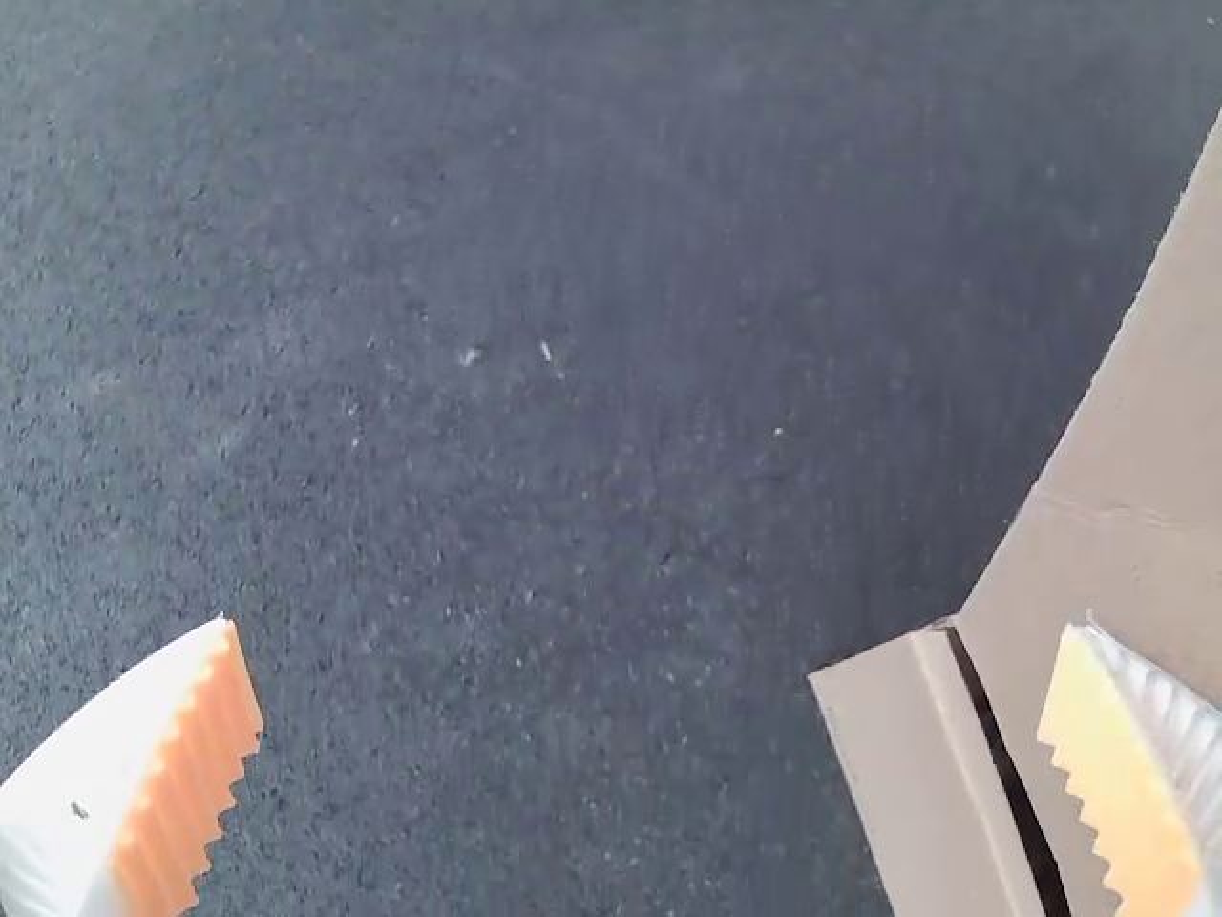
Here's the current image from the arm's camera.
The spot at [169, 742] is 0.139 meters above the floor.
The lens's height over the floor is 0.247 meters.
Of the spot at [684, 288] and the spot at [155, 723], the spot at [684, 288] is lower.
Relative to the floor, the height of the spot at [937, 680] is 0.084 meters.
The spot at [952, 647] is 0.087 meters above the floor.
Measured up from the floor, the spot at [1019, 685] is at 0.096 meters.
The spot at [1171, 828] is 0.155 meters above the floor.
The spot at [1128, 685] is 0.138 meters above the floor.
